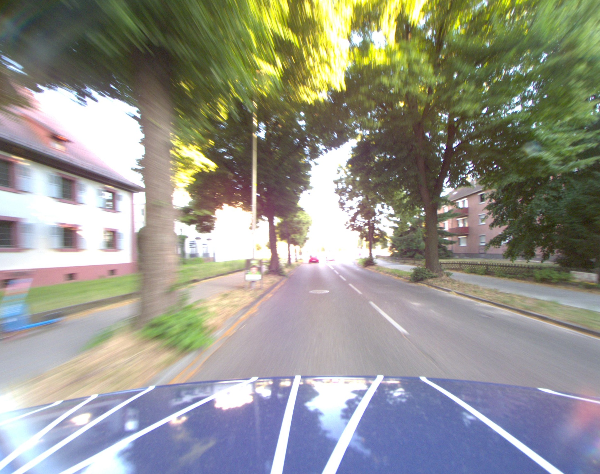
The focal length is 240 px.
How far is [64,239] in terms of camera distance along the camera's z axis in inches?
583

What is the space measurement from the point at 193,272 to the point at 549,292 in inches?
785

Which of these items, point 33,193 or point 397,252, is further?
point 397,252

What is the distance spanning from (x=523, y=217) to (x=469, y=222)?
24.1 metres

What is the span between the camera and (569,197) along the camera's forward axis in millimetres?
12347

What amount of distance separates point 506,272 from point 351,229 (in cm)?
1406

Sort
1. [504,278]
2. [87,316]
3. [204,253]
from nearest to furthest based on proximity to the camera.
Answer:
[87,316], [504,278], [204,253]

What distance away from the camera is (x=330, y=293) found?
386 inches

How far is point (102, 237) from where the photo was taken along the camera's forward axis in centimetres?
1724

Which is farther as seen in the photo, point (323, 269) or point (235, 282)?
point (323, 269)

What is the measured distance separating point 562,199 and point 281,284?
48.8 feet

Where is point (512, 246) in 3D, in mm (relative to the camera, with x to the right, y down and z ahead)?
(12454, 604, 14386)

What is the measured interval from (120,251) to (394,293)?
20046 millimetres

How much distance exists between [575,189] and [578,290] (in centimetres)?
685

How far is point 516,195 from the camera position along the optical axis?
50.3ft

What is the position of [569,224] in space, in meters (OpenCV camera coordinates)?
(11.12, -0.49, 10.20)

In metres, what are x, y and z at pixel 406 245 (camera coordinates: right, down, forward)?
(14.86, 1.35, 34.18)

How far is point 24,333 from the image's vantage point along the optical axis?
4.41 m

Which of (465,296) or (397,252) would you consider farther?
(397,252)

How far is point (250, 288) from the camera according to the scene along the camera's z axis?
9858 mm

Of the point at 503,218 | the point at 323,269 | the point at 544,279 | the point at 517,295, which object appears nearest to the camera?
the point at 517,295

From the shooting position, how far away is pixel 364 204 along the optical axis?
22.0 metres

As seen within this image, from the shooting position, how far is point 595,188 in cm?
1090
